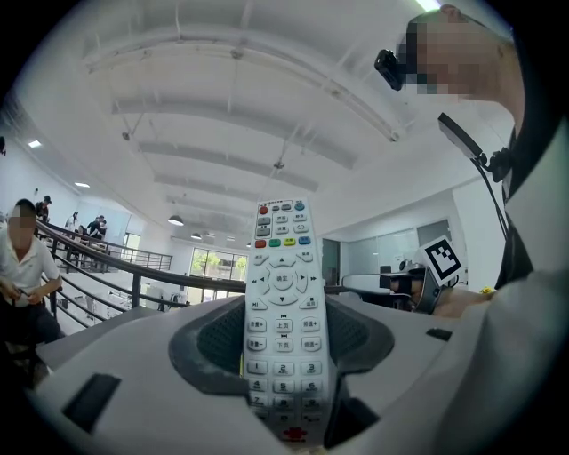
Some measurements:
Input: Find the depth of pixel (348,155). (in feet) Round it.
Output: 10
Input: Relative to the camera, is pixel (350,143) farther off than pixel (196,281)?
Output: Yep
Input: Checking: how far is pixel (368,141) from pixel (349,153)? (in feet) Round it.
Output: 2
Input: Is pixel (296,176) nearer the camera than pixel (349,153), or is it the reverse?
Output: pixel (349,153)
